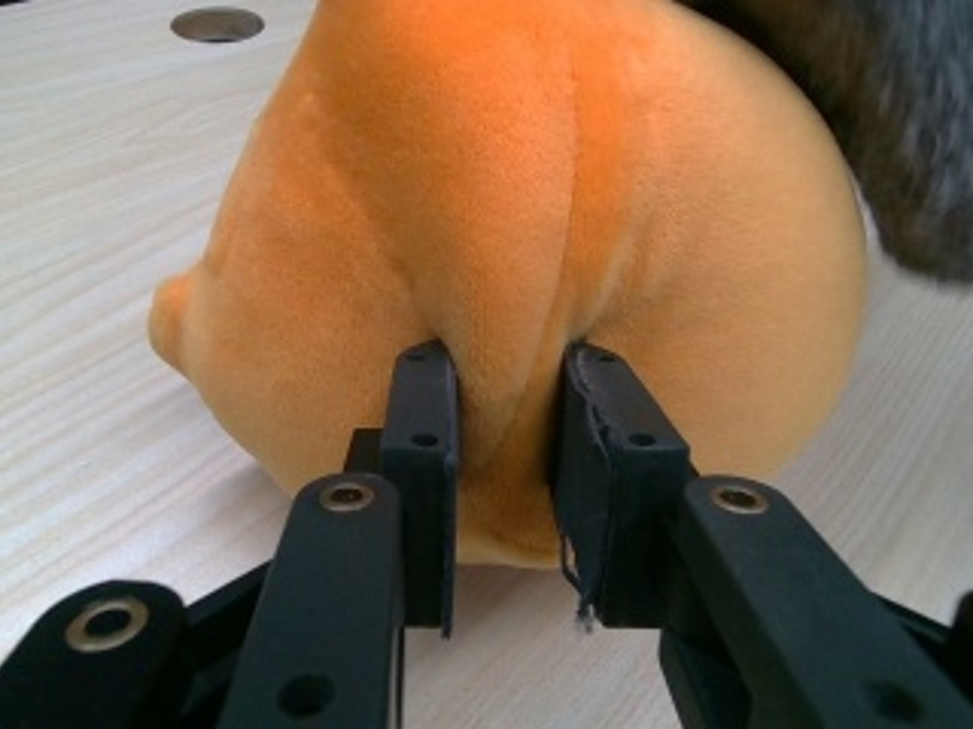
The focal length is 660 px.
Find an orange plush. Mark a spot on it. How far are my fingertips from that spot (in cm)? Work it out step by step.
Where the fingertips would meet: pixel (510, 402), depth ≈ 11.2 cm
Orange plush: pixel (542, 174), depth ≈ 10.3 cm
Ahead = object depth - fingertip depth = 10.3 - 11.2 = -0.9 cm
Right of the fingertips ≈ 0.4 cm
Down from the fingertips ≈ -3.6 cm
Straight-line distance = √(ahead² + right² + down²) = √((-0.9)² + 0.4² + (-3.6)²) = 3.7 cm
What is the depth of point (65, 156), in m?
0.265
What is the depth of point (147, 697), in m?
0.051
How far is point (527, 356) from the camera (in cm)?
9.3
